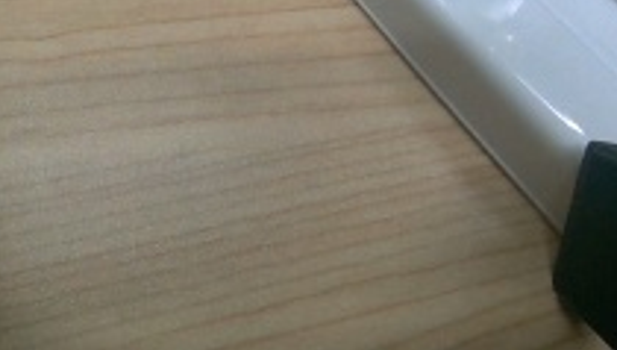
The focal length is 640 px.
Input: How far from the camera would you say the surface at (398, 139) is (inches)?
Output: 4.8
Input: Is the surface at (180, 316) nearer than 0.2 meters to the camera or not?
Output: yes
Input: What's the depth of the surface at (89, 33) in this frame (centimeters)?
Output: 11.3
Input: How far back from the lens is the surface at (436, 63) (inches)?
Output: 4.9
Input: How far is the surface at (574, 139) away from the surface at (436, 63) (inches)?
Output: 1.2
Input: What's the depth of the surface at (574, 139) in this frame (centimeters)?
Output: 10.2
